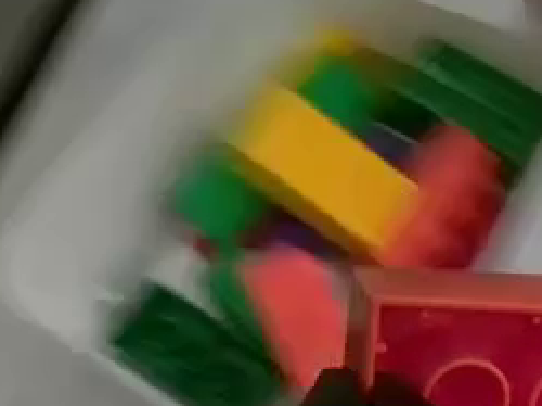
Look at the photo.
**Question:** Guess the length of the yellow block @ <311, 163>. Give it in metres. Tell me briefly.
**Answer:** I'd guess 0.07m.

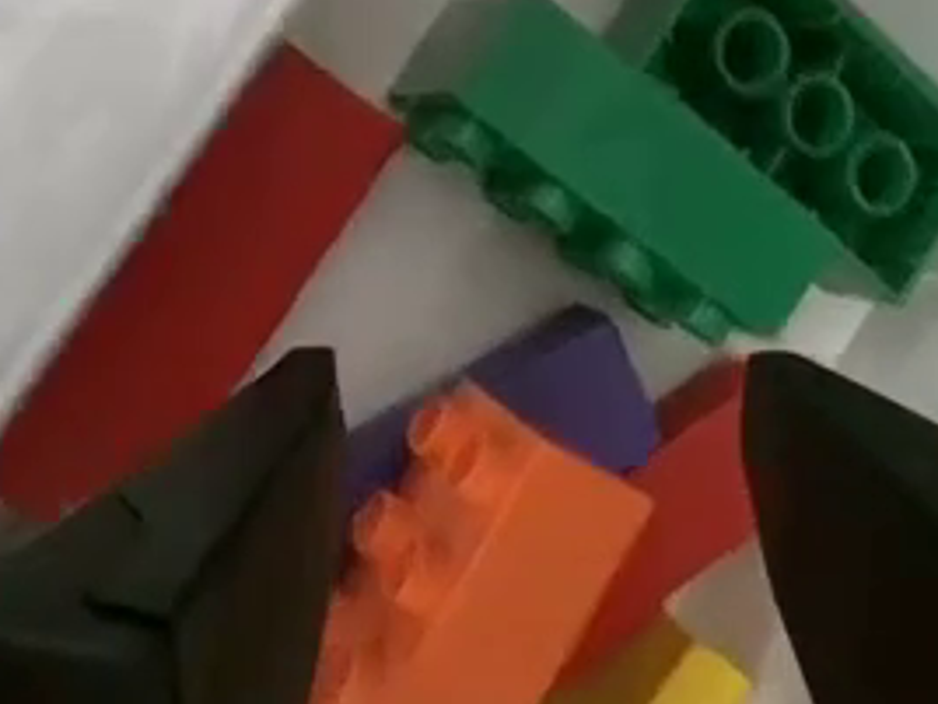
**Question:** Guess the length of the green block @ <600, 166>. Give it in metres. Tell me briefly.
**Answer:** I'd guess 0.07m.

